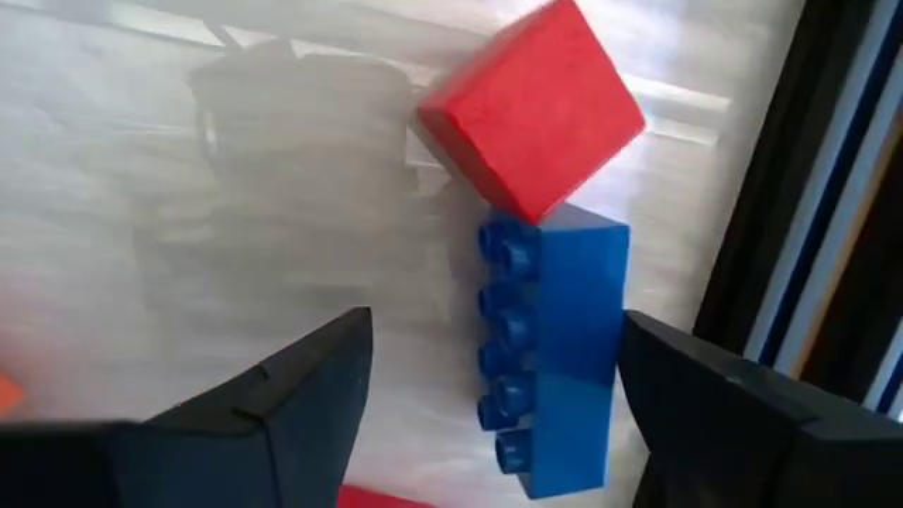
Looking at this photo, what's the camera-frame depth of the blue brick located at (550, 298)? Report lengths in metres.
~0.09 m.
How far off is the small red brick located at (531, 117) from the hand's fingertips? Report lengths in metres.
~0.05 m.
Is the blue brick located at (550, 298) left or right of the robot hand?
Right.
